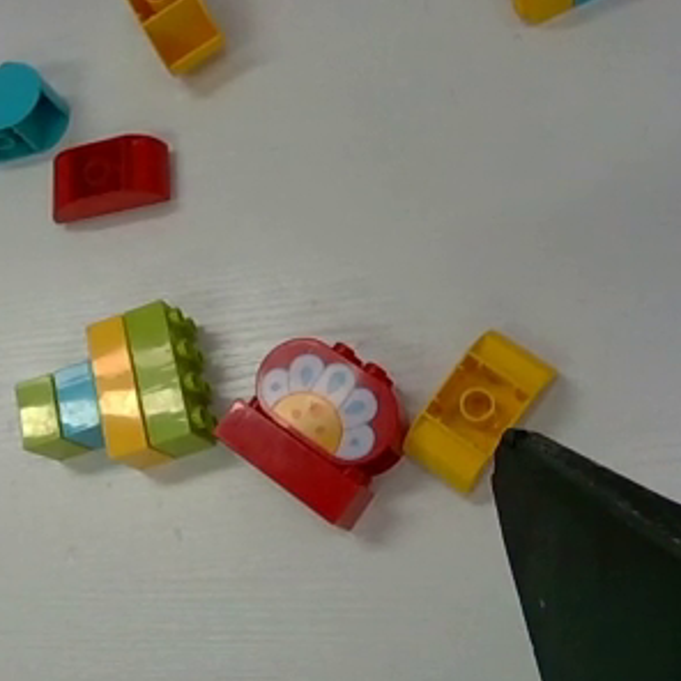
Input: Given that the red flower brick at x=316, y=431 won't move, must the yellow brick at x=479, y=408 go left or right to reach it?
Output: left
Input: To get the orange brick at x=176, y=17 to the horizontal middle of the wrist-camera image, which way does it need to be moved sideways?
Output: right
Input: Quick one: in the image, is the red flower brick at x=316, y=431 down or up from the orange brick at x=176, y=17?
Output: down
